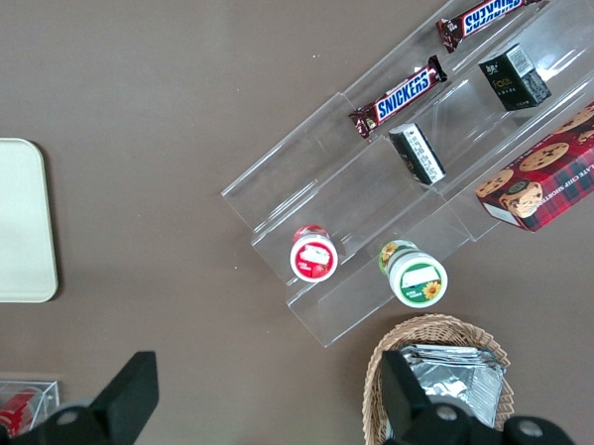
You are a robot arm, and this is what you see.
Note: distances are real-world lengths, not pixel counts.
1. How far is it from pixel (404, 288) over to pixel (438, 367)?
27.0 cm
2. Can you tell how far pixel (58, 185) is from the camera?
58.1 cm
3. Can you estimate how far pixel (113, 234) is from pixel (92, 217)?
3.9 cm
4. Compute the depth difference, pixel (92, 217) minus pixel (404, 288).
21.7 cm
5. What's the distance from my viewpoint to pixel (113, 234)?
59.7 cm
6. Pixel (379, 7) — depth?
53.5 cm
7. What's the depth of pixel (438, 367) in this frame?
57.6 cm
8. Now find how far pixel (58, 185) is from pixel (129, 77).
19.1 cm
